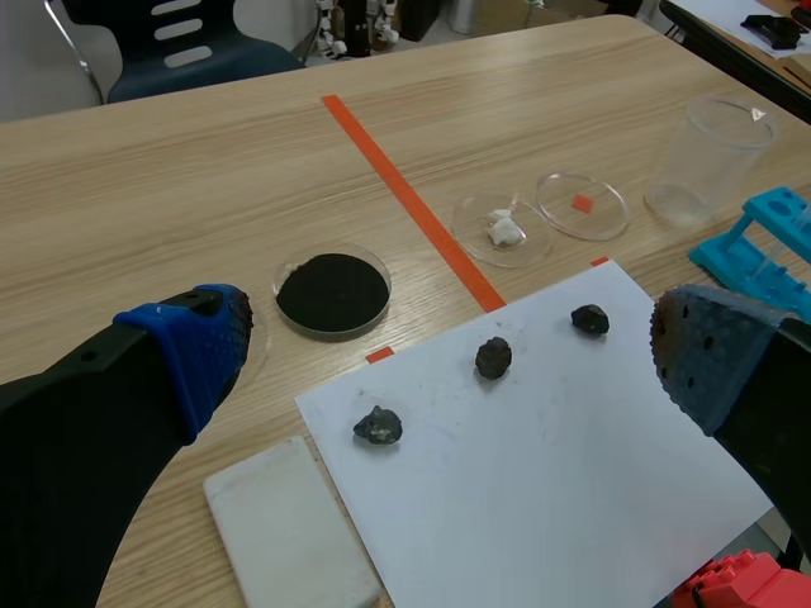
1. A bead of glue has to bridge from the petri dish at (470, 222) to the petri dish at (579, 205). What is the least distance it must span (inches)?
0.4 inches
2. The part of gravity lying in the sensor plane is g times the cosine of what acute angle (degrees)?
52°
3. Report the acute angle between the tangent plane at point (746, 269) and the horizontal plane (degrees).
5°
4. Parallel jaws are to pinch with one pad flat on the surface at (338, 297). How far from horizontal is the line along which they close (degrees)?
88°
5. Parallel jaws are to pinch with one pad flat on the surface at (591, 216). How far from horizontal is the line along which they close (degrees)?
90°
